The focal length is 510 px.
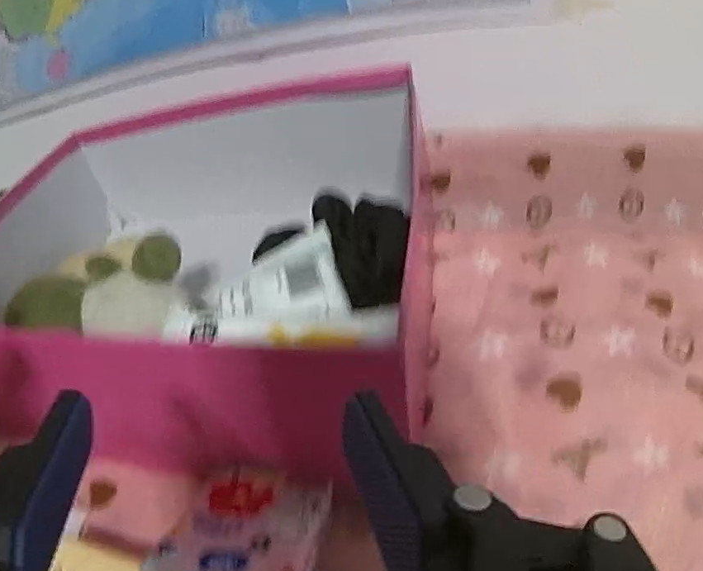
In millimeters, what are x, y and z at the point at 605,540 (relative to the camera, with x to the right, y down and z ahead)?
(45, 40, 69)

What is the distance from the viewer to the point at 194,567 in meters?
0.147

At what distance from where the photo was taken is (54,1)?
34.1 cm

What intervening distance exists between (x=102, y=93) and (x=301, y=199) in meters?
0.212

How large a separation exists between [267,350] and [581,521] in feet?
0.510

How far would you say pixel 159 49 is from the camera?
366 mm

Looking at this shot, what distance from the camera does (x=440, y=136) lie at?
1.215ft

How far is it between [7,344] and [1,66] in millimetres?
380

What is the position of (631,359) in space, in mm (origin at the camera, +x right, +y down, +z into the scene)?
(156, 39, 245)

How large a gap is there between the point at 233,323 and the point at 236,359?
113 mm

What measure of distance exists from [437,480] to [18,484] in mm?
74

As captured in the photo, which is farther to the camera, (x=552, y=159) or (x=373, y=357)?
(x=552, y=159)

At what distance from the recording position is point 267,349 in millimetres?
154

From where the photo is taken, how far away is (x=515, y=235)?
349 millimetres

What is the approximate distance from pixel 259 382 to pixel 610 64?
33.3 centimetres

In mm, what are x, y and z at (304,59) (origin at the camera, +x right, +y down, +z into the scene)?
(-29, -171, 360)

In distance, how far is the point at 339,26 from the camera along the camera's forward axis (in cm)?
33.9

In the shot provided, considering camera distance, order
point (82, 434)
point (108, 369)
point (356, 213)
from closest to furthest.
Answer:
1. point (82, 434)
2. point (108, 369)
3. point (356, 213)

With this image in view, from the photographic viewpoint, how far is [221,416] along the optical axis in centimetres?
18.4

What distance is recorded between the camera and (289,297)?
0.911 ft

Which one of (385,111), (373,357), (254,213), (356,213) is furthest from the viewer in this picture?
(254,213)

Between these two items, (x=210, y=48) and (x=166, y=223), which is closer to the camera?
(x=210, y=48)

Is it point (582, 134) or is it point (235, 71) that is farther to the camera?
point (235, 71)
